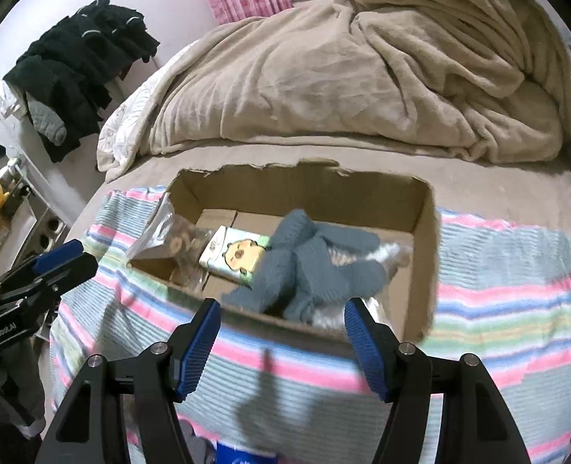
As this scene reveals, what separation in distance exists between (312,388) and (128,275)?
270 millimetres

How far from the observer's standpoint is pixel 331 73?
0.942ft

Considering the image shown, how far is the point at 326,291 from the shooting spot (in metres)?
0.15

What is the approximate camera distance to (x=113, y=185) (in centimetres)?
53.6

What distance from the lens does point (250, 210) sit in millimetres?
263

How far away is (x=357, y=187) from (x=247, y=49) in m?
0.46

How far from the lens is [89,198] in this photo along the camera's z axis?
130.6 cm

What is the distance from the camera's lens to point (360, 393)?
140 mm

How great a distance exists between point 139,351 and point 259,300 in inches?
6.68

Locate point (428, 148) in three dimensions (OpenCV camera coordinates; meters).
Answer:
(0.223, -0.133, 0.305)

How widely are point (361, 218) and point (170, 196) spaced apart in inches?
7.91

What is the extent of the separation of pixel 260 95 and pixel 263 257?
29.0 centimetres

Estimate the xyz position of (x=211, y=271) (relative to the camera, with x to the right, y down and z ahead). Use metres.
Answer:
(-0.073, 0.039, 0.226)

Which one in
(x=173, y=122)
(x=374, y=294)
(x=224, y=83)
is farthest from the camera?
(x=173, y=122)

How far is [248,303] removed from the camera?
16.0 centimetres

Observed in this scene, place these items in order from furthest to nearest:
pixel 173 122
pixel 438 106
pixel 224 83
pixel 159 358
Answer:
1. pixel 173 122
2. pixel 224 83
3. pixel 438 106
4. pixel 159 358

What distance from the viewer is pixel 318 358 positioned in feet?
0.54

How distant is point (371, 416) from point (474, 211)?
262mm

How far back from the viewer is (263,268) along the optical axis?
0.18 meters

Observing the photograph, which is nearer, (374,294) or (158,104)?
(374,294)

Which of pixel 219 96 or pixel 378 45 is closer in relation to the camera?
pixel 378 45

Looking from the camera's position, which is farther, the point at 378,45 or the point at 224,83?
the point at 224,83

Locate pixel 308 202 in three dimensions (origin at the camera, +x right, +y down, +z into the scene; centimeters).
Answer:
(2.2, -2.8, 22.1)
